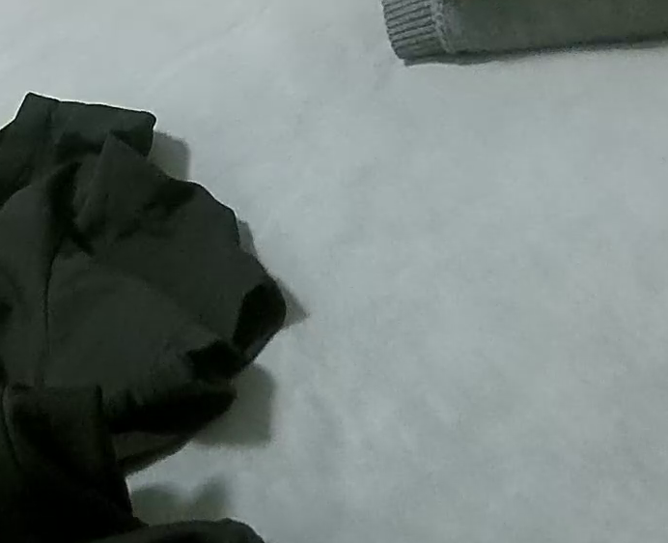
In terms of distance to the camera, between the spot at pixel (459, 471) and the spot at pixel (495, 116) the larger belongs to the spot at pixel (495, 116).
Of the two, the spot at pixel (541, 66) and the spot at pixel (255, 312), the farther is the spot at pixel (541, 66).
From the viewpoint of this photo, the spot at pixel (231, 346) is 19.7 centimetres away.
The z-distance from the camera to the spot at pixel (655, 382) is 15.3 centimetres.
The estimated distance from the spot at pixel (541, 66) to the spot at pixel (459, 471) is 16.4 centimetres.
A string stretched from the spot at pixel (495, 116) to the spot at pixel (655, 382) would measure 12.1 centimetres.
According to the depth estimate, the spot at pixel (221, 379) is 19.4 centimetres from the camera.
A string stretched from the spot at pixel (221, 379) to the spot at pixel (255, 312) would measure 2.8 centimetres.
